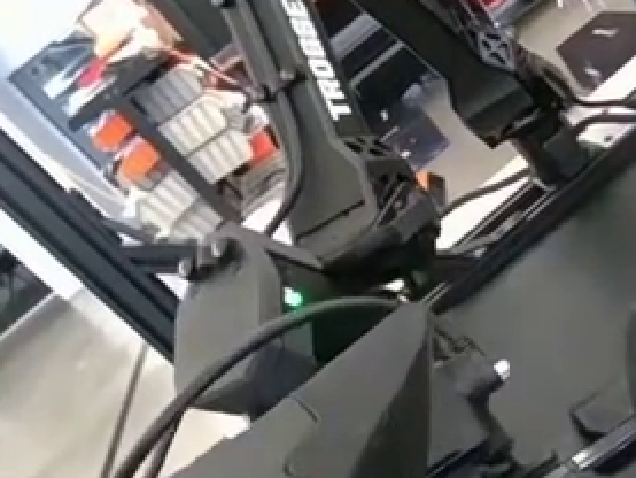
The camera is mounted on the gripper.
What's the range from the camera to the surface at column 106, row 132? approx. 2.58 metres
Give an estimate of the distance between the surface at column 522, row 184 and the surface at column 203, row 129. approx. 2.02 metres
If I'm looking through this camera, how far away is the surface at column 203, row 129? approx. 2.62 metres
I'd like the distance from the camera to the surface at column 152, row 194. approx. 2.65 metres
Where along the depth axis is the surface at column 522, row 184, counting from the camera? approx. 0.72 metres
